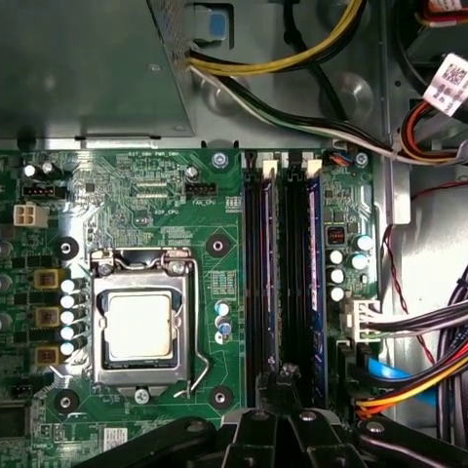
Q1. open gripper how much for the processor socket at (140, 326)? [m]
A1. ~0.032 metres

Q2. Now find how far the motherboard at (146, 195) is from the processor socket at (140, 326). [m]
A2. ~0.064 metres

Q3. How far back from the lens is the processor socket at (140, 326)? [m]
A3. ~0.185 metres

